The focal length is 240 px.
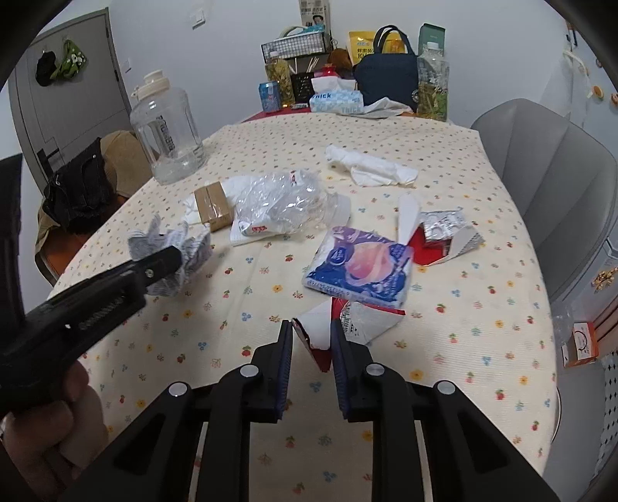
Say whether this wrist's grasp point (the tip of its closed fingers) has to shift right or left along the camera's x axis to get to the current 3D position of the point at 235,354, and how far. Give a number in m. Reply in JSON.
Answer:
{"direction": "left", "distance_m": 0.052}

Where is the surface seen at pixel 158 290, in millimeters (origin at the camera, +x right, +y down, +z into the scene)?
(-114, 19, 155)

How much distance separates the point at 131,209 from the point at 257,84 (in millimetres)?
911

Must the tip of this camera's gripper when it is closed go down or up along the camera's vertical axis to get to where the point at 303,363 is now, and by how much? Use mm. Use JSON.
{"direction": "down", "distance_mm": 27}

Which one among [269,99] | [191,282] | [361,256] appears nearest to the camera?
[361,256]

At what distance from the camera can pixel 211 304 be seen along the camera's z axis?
183mm

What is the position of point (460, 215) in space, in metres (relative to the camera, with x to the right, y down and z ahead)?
(0.133, -0.043, 0.174)

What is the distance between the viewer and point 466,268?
172 millimetres

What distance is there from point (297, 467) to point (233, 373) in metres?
0.082

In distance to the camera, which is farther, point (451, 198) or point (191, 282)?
point (451, 198)

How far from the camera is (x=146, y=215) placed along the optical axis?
31.3cm

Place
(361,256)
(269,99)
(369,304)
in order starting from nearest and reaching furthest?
(369,304)
(361,256)
(269,99)

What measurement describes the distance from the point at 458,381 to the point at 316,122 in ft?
1.847

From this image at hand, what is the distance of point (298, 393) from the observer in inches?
5.12

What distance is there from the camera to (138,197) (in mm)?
375

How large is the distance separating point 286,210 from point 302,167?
15.8cm

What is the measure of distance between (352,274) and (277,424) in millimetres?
110

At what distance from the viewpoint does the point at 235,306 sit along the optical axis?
0.178m

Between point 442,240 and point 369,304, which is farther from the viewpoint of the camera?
point 442,240

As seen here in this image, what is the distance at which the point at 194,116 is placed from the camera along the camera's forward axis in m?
1.054

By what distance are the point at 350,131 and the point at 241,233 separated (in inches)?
13.76

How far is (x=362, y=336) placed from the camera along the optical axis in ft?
0.421

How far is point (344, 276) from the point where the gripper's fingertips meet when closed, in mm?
48

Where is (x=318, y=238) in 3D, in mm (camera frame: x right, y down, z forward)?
(9, -24, 218)

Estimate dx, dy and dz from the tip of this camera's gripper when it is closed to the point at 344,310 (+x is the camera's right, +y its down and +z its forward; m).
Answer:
(0.019, -0.010, 0.004)

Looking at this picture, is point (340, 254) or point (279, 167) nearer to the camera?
point (340, 254)

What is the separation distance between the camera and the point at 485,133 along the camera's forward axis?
434 millimetres
